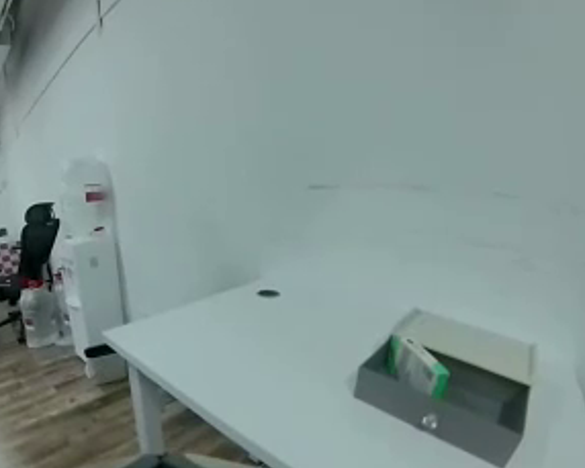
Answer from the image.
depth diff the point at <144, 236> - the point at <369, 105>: 57.3 cm
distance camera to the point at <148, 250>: 139.6 cm
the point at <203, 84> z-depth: 109.3 cm
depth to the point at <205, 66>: 108.0 cm
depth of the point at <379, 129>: 82.0 cm
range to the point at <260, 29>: 94.7 cm
